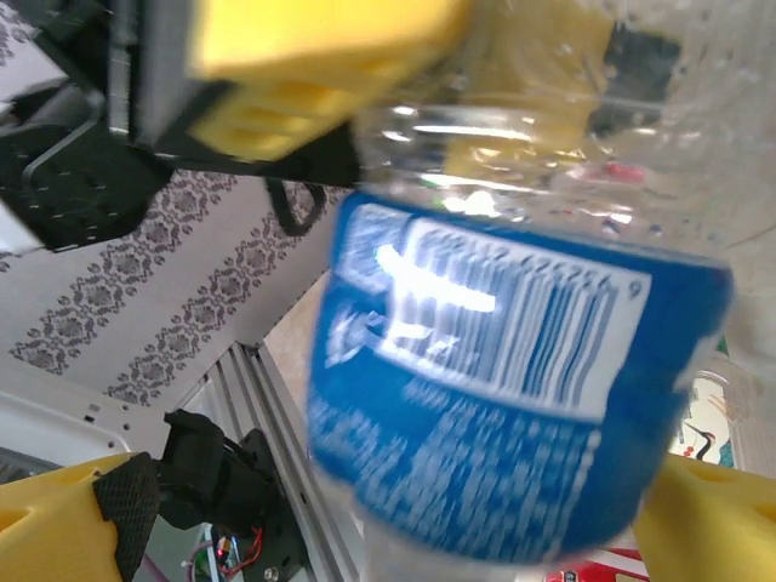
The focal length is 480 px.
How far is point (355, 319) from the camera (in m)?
0.069
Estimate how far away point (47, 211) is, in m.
0.208
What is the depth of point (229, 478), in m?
0.464
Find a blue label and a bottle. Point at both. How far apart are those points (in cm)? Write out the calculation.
Blue label: at (502, 372), depth ≈ 5.8 cm
Bottle: at (529, 294), depth ≈ 5.6 cm
Difference in the image plane ≈ 1.0 cm
Depth difference = 5.8 - 5.6 = 0.2 cm
Total distance = √(difference in the image plane² + depth difference²) = √(1.0² + 0.2²) = 1.0 cm
